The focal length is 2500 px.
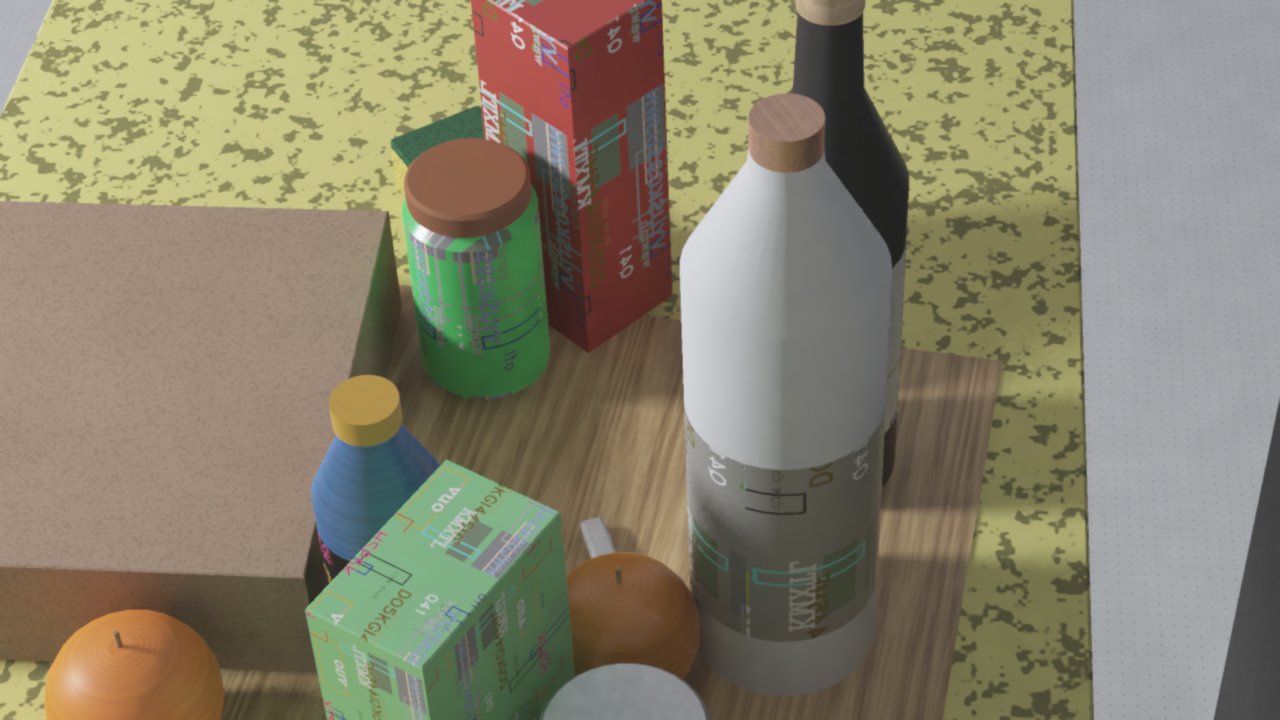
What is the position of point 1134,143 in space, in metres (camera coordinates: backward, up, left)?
(-2.823, 0.245, -0.559)

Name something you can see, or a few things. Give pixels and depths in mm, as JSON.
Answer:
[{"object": "bottle", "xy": [785, 412], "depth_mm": 1035}]

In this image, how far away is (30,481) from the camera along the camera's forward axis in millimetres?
1186

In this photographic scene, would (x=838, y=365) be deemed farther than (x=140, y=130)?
No

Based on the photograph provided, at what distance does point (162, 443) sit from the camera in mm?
1201

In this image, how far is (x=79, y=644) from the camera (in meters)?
1.115

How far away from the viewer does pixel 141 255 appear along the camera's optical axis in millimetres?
1299

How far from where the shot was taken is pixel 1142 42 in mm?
2954

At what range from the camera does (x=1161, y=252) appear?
2691 millimetres

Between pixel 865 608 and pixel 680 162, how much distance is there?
1.250 ft

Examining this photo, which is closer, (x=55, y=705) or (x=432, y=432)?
(x=55, y=705)

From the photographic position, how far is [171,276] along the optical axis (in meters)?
1.287

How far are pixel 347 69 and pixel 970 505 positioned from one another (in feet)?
1.657

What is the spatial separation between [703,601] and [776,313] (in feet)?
0.659

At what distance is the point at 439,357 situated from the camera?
1.294 m

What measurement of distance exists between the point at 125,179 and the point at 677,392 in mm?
370

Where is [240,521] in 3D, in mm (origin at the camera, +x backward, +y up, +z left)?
(-1163, -75, 186)

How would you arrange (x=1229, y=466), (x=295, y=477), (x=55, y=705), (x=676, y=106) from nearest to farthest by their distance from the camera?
1. (x=55, y=705)
2. (x=295, y=477)
3. (x=676, y=106)
4. (x=1229, y=466)
